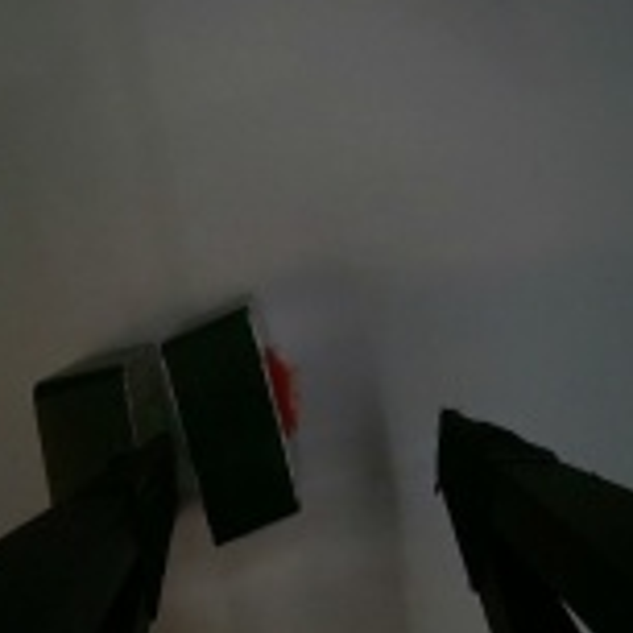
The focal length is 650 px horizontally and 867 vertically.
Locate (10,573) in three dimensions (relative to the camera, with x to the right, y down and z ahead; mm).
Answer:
(-42, 26, 84)

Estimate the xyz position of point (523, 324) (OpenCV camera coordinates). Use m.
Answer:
(0.060, 0.002, 0.192)

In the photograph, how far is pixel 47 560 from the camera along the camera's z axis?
0.087 metres

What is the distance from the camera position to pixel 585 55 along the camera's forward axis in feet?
0.621

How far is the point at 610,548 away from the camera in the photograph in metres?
0.087

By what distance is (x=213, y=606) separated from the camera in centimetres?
19.1

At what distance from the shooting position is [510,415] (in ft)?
0.633

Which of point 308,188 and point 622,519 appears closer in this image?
point 622,519

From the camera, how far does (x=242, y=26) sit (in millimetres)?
185

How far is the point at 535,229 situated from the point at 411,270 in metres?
0.037

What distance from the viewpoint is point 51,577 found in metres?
0.083

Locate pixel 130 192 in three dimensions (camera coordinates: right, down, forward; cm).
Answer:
(-5.4, -2.7, 18.6)

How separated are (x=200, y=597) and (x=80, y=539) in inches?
4.18

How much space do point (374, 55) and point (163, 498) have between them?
4.35 inches

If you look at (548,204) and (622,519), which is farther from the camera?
(548,204)

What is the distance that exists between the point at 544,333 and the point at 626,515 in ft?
0.331

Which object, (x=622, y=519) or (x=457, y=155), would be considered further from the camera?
(x=457, y=155)

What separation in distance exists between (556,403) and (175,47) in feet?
0.441

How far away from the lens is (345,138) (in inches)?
7.39

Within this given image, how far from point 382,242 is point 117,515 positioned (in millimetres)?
109

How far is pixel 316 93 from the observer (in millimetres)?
187
